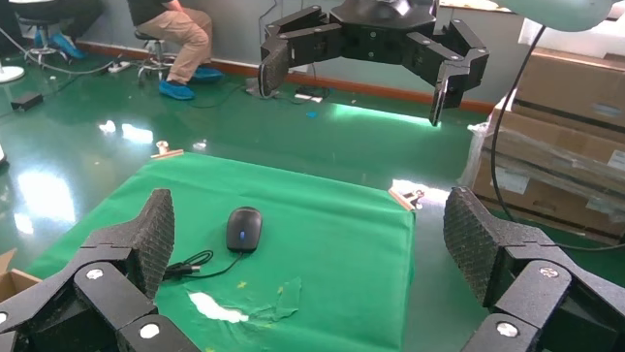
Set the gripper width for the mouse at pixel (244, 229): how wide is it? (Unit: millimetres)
roughly 59 mm

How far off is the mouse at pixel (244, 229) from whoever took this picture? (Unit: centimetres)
roughly 73.3 cm

